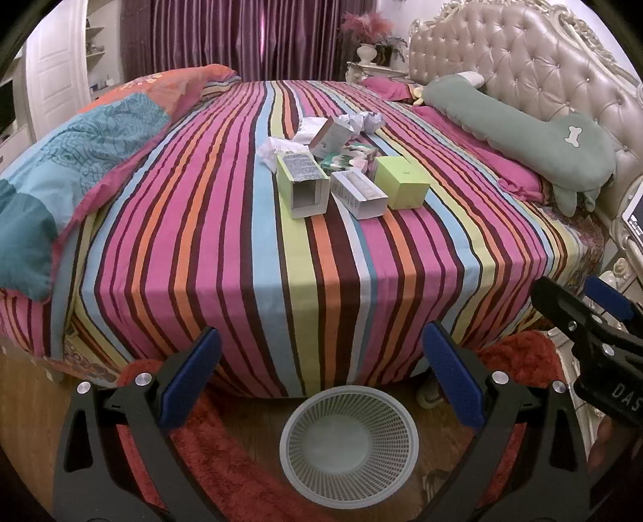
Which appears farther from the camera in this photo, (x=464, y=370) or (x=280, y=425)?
(x=280, y=425)

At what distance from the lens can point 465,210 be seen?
37.1 cm

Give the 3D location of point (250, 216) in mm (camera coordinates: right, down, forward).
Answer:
(-94, -60, 315)

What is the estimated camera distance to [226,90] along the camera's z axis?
0.981m

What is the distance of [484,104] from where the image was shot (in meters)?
0.574

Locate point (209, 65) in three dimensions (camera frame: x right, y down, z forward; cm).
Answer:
(-67.5, -118.2, 102.4)

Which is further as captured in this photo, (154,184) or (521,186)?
(521,186)

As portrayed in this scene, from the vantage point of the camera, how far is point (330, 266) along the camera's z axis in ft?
0.918

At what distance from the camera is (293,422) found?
0.367m

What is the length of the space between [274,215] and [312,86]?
116.9cm

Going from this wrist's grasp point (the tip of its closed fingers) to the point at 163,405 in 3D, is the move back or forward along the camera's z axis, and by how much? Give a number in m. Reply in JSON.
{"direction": "back", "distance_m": 0.076}

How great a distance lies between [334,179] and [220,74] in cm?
121.5

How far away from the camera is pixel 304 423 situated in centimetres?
43.7

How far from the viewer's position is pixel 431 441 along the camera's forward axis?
506 mm

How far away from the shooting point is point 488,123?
0.529 metres

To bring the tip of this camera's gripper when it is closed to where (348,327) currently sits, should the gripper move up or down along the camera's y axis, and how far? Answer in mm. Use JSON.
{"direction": "down", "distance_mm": 49}

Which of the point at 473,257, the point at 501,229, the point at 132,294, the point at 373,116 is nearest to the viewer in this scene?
the point at 132,294

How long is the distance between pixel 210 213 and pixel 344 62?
2.756 metres

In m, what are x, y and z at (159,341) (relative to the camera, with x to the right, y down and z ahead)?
(-0.221, 0.110, 0.273)

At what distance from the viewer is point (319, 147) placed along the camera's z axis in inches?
16.02

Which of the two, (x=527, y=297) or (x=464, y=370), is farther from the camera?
(x=527, y=297)

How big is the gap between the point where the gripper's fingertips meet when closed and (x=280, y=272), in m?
0.148

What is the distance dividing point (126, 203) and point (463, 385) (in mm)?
487

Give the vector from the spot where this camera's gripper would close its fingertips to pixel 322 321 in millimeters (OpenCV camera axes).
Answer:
(2, 37, 160)

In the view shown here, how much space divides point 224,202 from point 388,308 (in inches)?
10.61

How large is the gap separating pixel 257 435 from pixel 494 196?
0.813 metres

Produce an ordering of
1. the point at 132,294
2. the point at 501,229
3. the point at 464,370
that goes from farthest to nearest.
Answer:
the point at 501,229 → the point at 132,294 → the point at 464,370
